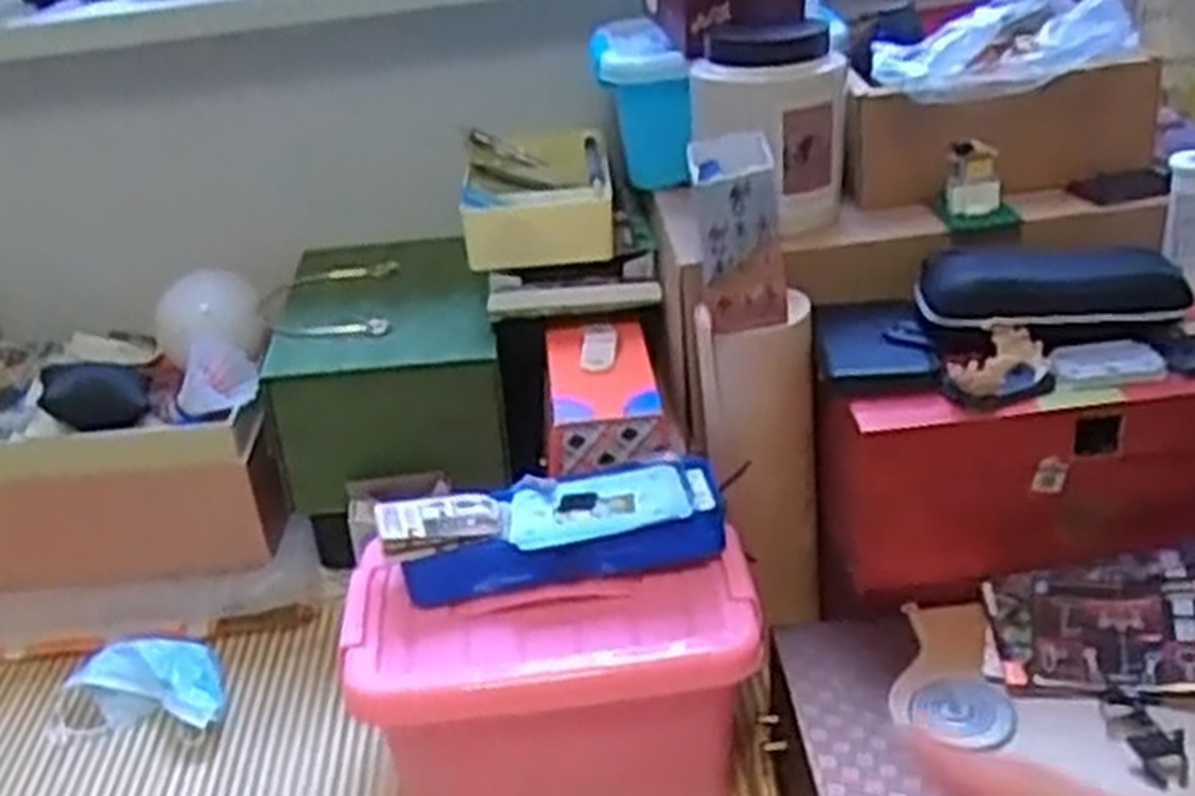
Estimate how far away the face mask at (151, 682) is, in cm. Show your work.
Endpoints: (63, 689), (226, 686)
Real size: about 12.6 cm
Apparent size = sqrt((226 - 63)^2 + (689 - 686)^2) = 163 px
Focal length: about 1230 px
Distance = focal length * real size / apparent size = 1230 * 12.6 / 163 = 95.1 cm
